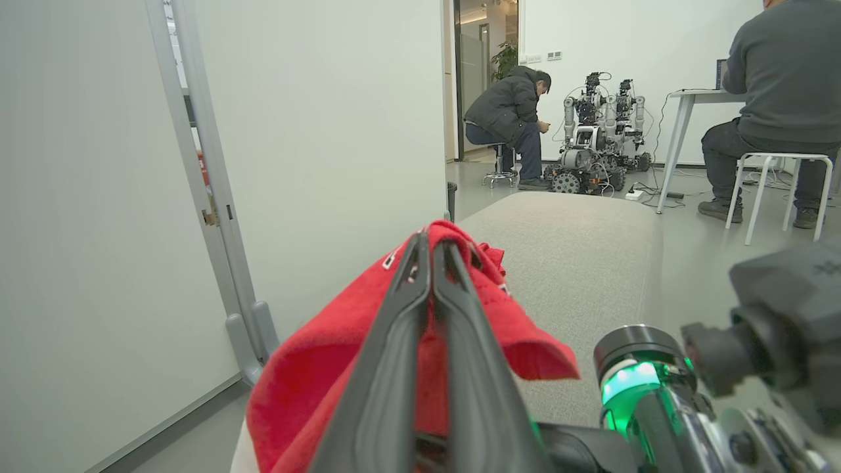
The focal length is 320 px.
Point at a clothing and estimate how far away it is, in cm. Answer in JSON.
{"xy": [503, 109], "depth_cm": 266.6}
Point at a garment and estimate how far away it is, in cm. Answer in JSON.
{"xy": [725, 143], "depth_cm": 179.8}
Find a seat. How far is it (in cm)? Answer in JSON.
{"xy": [772, 156], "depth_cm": 142.1}
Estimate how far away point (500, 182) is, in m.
3.175
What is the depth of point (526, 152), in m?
2.764
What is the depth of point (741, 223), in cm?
203.9
